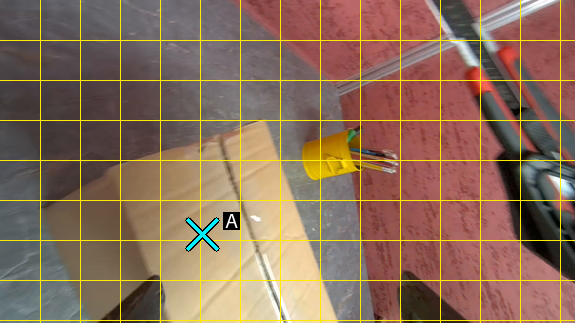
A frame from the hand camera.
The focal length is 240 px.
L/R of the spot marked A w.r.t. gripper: left
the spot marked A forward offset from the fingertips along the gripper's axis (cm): 4.6
